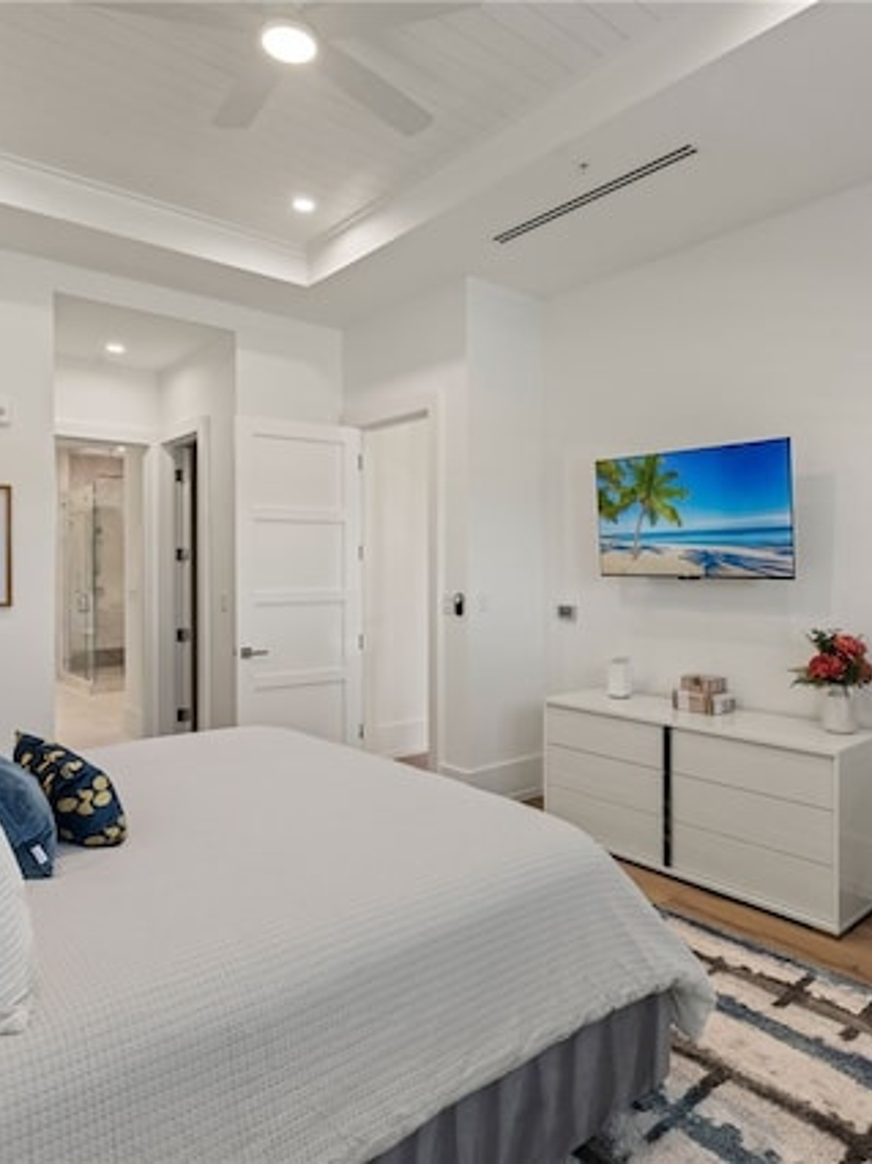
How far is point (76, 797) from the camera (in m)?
1.739
